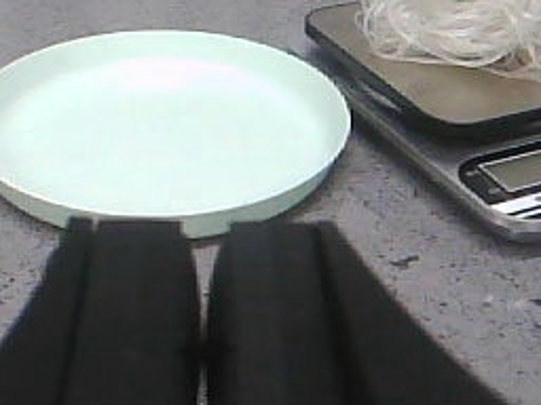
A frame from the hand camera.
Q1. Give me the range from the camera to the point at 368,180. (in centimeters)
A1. 48.3 centimeters

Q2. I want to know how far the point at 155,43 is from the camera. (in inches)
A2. 22.3 inches

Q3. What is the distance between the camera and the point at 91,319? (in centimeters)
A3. 9.6 centimeters

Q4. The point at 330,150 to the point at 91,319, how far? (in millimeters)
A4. 386 millimeters

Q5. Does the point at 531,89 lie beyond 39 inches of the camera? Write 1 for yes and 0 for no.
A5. 0

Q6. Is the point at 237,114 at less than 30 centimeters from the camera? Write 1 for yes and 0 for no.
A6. 0

